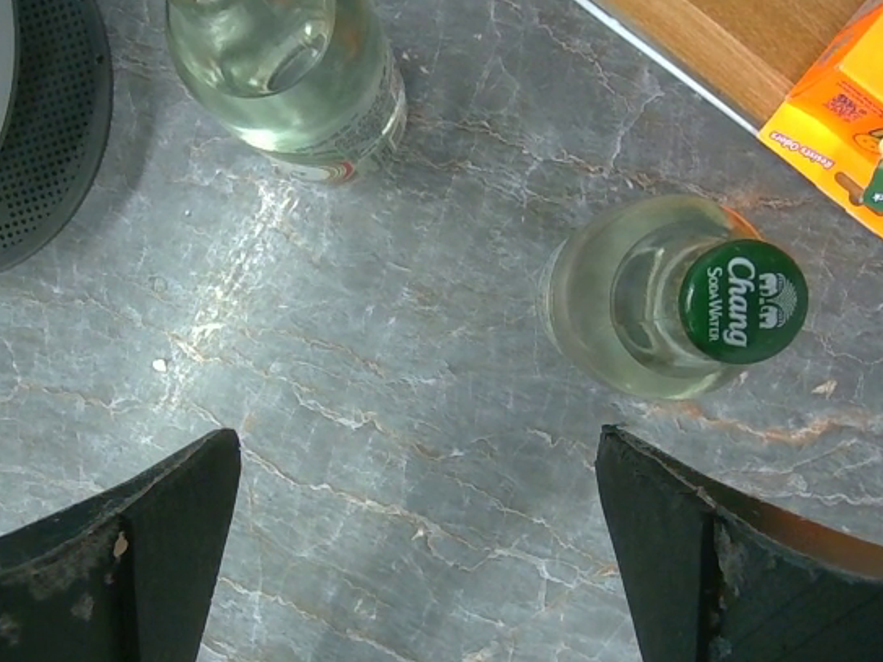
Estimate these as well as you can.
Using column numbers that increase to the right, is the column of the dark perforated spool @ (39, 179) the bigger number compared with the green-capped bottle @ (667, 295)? no
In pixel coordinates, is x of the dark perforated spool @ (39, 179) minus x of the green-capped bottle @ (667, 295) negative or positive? negative
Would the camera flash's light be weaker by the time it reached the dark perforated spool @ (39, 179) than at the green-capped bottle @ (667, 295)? yes
